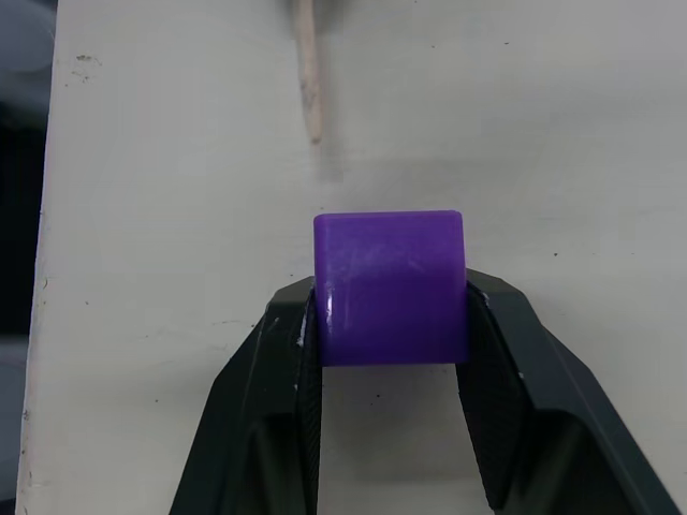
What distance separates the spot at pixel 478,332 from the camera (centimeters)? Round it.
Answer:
7
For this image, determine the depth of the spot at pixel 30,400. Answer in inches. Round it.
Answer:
4
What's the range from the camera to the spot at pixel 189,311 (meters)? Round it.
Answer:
0.10
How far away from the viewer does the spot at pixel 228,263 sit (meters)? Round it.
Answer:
0.11
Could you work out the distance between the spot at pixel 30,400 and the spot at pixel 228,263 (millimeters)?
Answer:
56
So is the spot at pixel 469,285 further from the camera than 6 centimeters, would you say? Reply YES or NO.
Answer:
YES
